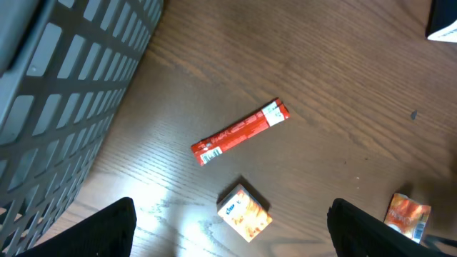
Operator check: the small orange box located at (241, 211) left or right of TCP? Right.
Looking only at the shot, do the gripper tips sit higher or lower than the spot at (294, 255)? Higher.
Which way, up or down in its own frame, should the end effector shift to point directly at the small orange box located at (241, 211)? Down.
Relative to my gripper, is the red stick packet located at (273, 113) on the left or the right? Right.
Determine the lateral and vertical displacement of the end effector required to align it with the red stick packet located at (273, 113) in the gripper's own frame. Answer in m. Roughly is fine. Right: 0.07 m and down: 0.07 m.
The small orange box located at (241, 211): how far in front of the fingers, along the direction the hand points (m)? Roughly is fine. ~0.19 m.
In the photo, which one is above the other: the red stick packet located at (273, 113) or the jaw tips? The red stick packet located at (273, 113).
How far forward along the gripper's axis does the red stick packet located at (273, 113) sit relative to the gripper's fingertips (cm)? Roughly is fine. ~26 cm.
